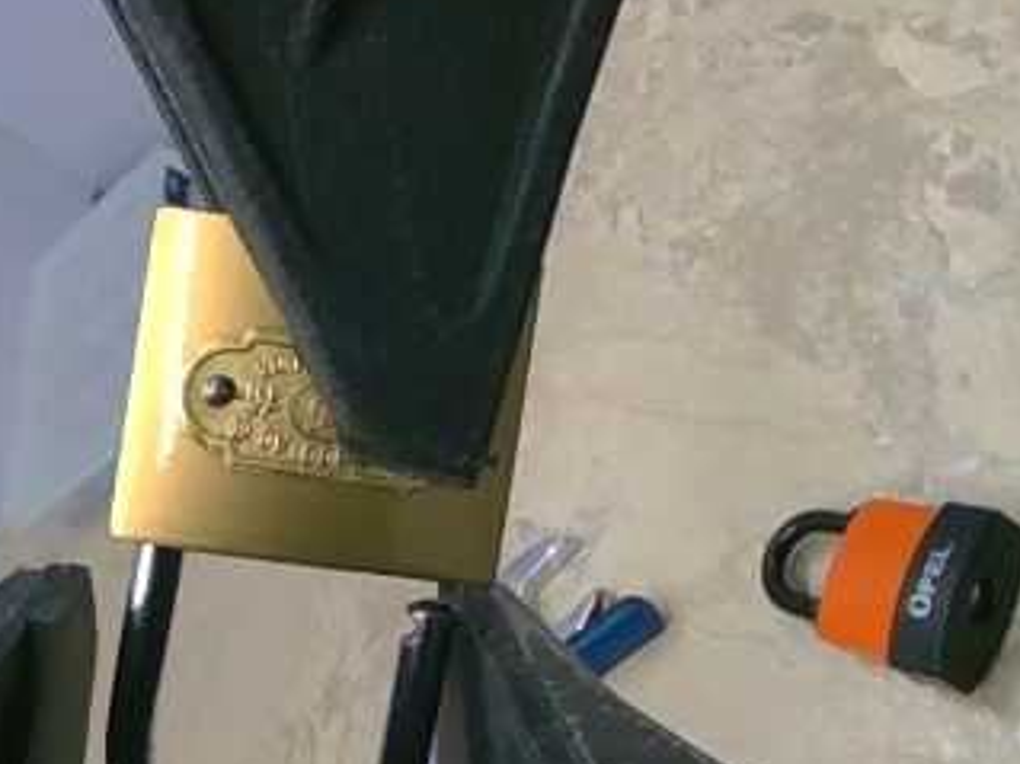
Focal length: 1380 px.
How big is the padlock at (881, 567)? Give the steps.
Actual size ≈ 7.0 cm
Edges: (778, 531), (1010, 613)
Size in the image = √((1010 - 778)² + (613 - 531)²) = 246 px
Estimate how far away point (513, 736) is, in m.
0.10
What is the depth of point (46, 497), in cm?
72.3
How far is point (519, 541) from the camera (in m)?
0.49
